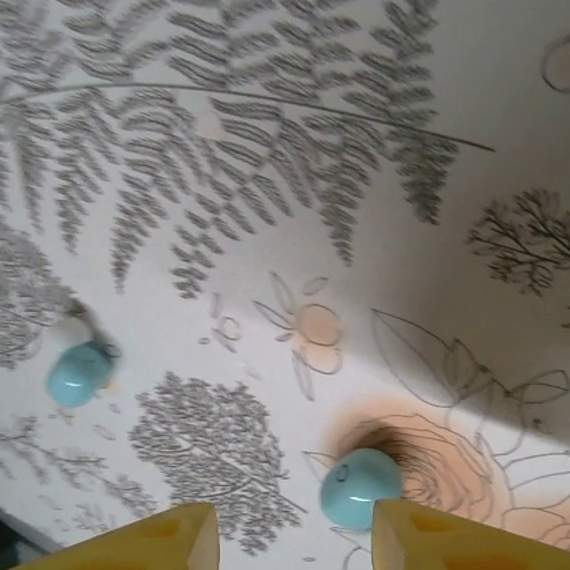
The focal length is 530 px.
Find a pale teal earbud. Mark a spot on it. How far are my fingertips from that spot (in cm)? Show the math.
Where the fingertips would meet: pixel (295, 524), depth ≈ 9.3 cm
Pale teal earbud: pixel (364, 478), depth ≈ 11.5 cm
Ahead = object depth − fingertip depth = 11.5 − 9.3 = 2.2 cm
Right of the fingertips ≈ 1.5 cm
Down from the fingertips ≈ -0.2 cm
Distance = √(ahead² + right² + down²) = √(2.2² + 1.5² + (-0.2)²) = 2.7 cm
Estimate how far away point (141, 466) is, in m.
0.173
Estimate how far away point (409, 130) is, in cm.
9.3
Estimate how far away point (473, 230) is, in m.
0.095
